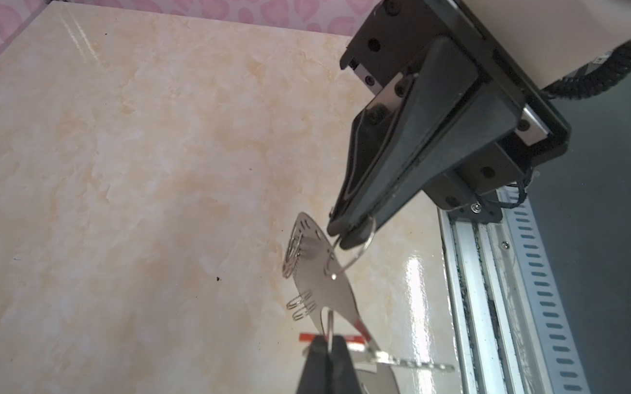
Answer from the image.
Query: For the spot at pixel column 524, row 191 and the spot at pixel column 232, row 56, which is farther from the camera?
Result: The spot at pixel column 232, row 56
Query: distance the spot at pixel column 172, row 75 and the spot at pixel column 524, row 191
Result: Roughly 55.8 cm
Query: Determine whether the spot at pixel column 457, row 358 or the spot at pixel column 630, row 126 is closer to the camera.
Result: The spot at pixel column 457, row 358
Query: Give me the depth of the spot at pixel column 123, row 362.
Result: Roughly 33.7 cm
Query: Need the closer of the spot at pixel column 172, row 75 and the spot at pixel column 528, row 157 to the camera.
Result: The spot at pixel column 528, row 157
